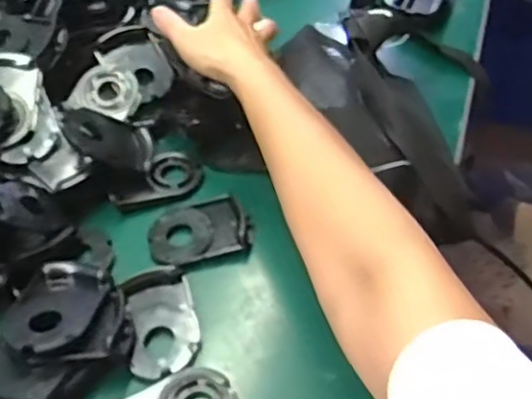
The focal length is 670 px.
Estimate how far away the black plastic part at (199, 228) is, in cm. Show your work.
Endpoints: (148, 246), (250, 221)
Actual span: about 8.5 cm
Span in the image = sqrt((250 - 148)^2 + (246 - 221)^2) = 105 px
Distance = focal length * actual span / span in the image = 670 * 8.5 / 105 = 54.2 cm
